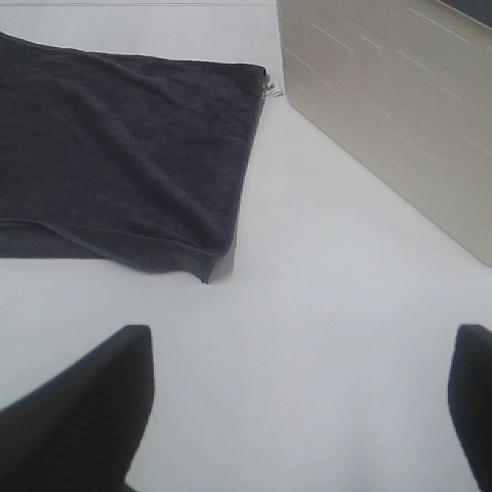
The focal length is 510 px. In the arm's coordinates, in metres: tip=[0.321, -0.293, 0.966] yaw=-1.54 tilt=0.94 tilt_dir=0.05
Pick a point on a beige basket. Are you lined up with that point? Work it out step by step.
Beige basket: pixel (455, 144)
Where the gripper would land if lowered straight down: (302, 489)
Error right in the image: about 0.113 m
Error up in the image: about 0.211 m
Image right, in the arm's axes = (cos(yaw), sin(yaw)) = (cos(-1.54), sin(-1.54)) = (0.031, -1.000)
Image up, in the arm's axes = (-sin(yaw), cos(yaw)) = (1.000, 0.031)
Move = error right * image right + error up * image up = 0.113 * (0.031, -1.000) + 0.211 * (1.000, 0.031) = (0.215, -0.106) m
Target = tip + move = (0.321, -0.293) + (0.215, -0.106) = (0.536, -0.399) m
Length of the move = sqrt(0.215^2 + (-0.106)^2) = 0.240 m
Lined up (within 0.02 m)? 0.240 >= 0.02, so no
